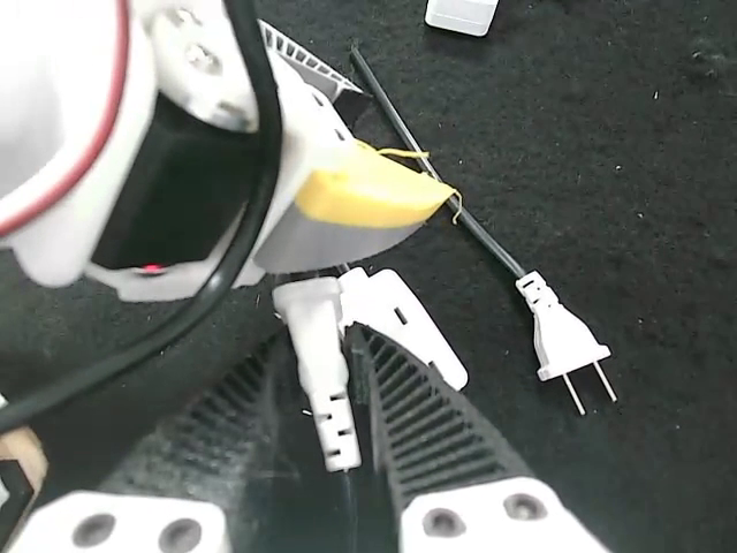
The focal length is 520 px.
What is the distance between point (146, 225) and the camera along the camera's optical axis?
8.6cm

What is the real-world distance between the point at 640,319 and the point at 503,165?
8.2cm

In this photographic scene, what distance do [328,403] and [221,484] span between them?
0.126ft

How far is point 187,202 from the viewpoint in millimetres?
86

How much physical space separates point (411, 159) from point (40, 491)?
0.606ft

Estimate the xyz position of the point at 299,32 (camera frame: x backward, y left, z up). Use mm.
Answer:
(-249, 29, 112)

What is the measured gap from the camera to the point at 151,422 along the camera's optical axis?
187mm

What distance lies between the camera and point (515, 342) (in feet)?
0.65

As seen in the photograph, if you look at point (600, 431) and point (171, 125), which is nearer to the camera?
point (171, 125)

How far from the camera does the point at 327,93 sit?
14.4 cm

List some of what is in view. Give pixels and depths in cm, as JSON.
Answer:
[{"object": "white outlet socket", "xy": [417, 332], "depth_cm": 18.0}]

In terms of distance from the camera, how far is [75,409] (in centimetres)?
18.8

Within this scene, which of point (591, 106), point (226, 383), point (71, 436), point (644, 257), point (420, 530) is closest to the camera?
point (420, 530)

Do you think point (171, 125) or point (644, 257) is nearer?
point (171, 125)

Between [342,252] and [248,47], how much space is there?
51 millimetres

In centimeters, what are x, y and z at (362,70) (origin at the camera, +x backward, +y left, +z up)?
(-24.0, 0.0, 9.1)

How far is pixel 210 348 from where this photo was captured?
0.20 m

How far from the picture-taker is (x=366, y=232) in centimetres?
11.2
